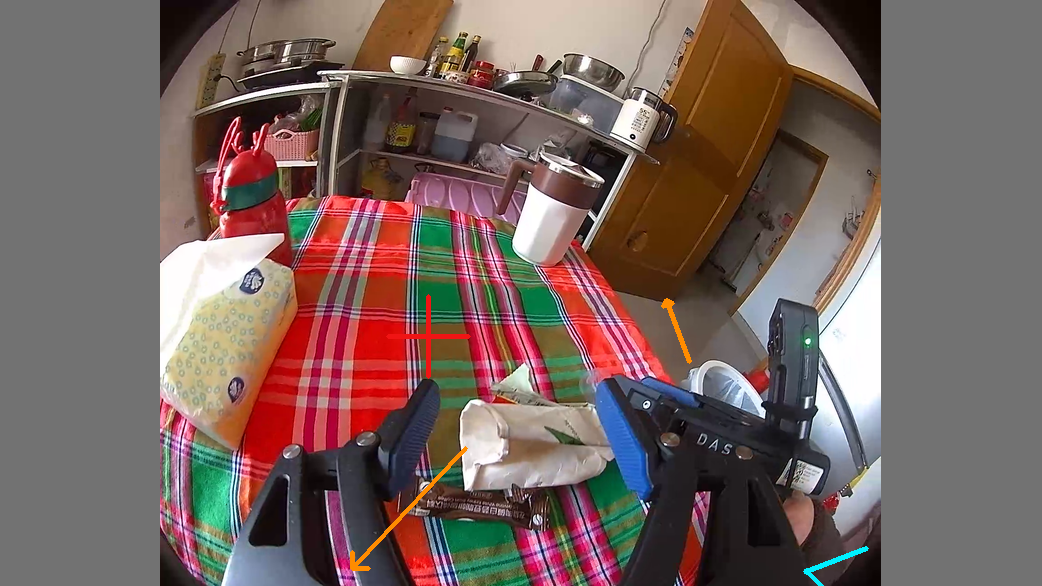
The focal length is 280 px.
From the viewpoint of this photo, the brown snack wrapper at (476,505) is 13 cm away.
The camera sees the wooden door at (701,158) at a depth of 94 cm.
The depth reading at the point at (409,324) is 22 cm.
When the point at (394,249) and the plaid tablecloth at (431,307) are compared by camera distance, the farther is the point at (394,249).
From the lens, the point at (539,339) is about 27 cm away.
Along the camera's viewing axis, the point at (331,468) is 6 cm out.
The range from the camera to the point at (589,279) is 38 cm.
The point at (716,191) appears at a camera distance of 108 cm.
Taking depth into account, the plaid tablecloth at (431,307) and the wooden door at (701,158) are 138 cm apart.
